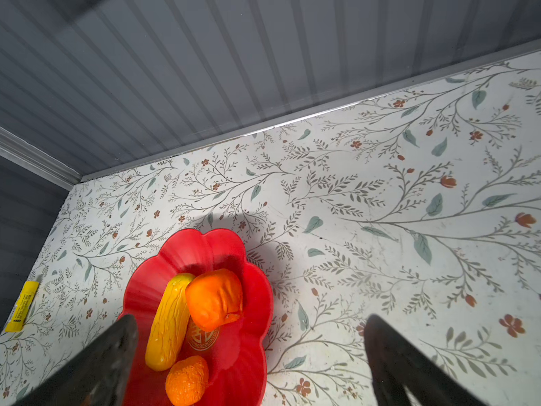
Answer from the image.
Should the gripper head right in the camera's view if it wants to get sideways closer to the small orange located at (x=187, y=379)?
a: yes
b: no
b
If a conveyor moved the small orange located at (x=187, y=379) sideways until it reached the gripper, would it carry the small orange located at (x=187, y=379) left or right in the camera image?
a: left
b: right
b
